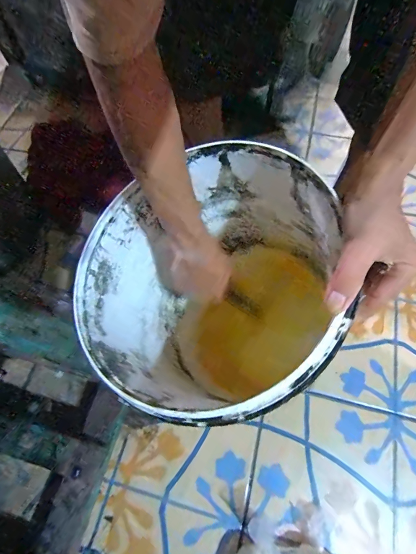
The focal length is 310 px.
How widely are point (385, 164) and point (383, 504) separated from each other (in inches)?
23.37

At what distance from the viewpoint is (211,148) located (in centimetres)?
38.4

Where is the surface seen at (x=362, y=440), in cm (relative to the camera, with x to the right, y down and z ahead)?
(29.6, 31.4, 59.9)

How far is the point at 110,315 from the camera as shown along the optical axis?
1.346 feet

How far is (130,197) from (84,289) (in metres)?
0.134

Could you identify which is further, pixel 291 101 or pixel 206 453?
pixel 291 101

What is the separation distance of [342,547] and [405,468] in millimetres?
179

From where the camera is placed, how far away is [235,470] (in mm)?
590

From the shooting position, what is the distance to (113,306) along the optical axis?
42.4 cm

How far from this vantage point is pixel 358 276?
0.829 feet

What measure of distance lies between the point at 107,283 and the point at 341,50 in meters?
1.100

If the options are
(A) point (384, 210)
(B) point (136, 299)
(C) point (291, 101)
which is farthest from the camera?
(C) point (291, 101)

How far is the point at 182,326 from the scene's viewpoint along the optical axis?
603 millimetres

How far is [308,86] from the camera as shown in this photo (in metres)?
1.014

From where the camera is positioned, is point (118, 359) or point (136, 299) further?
point (136, 299)

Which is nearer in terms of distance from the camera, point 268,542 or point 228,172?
point 228,172

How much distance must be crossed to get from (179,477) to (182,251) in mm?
456

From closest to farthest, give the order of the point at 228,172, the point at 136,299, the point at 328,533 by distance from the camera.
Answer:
the point at 228,172 → the point at 136,299 → the point at 328,533

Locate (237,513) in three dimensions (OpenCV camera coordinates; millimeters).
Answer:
(53, 421, 556)

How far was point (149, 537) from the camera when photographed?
0.538 metres

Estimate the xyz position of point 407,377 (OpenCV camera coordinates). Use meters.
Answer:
(0.409, 0.206, 0.640)

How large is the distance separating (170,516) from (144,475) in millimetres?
82

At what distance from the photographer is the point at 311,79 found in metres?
1.011
